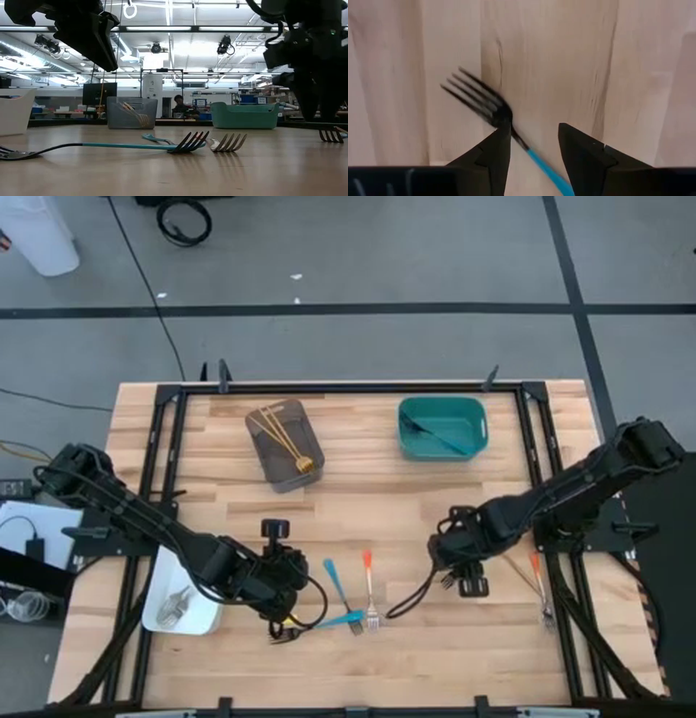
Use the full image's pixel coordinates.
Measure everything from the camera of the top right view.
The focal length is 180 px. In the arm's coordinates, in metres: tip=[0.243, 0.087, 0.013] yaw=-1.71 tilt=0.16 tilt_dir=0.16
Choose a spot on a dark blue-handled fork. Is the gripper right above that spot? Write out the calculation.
Dark blue-handled fork: pixel (490, 110)
Spot straight below the gripper: (536, 117)
Offset right in the image ≈ -0.033 m
Offset up in the image ≈ 0.005 m
Image right, in the arm's axes = (cos(yaw), sin(yaw)) = (cos(-1.71), sin(-1.71)) = (-0.139, -0.990)
Image up, in the arm's axes = (-sin(yaw), cos(yaw)) = (0.990, -0.139)
Move = offset right * image right + offset up * image up = -0.033 * (-0.139, -0.990) + 0.005 * (0.990, -0.139) = (0.010, 0.032) m
New position = tip + move = (0.243, 0.087) + (0.010, 0.032) = (0.253, 0.119) m
Length of the move = sqrt(0.010^2 + 0.032^2) = 0.034 m
Lined up (within 0.02 m)? 0.034 >= 0.02, so no
